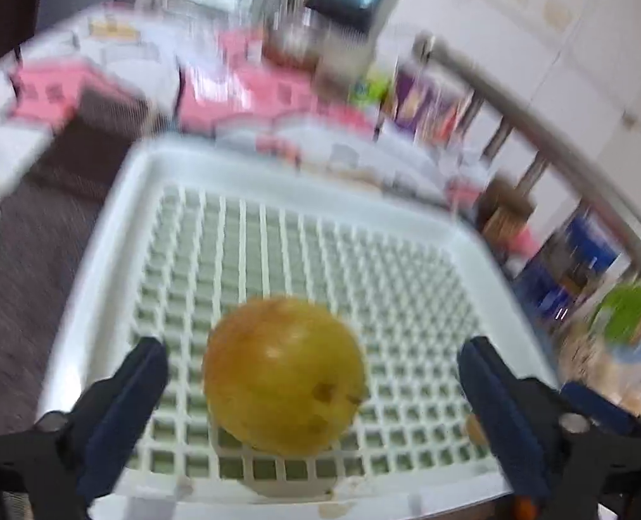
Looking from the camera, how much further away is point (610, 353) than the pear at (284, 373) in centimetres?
Close to 13.4 centimeters.
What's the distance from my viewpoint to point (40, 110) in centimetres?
28.9 centimeters, roughly.
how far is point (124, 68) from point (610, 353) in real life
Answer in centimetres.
approx 62.0 centimeters
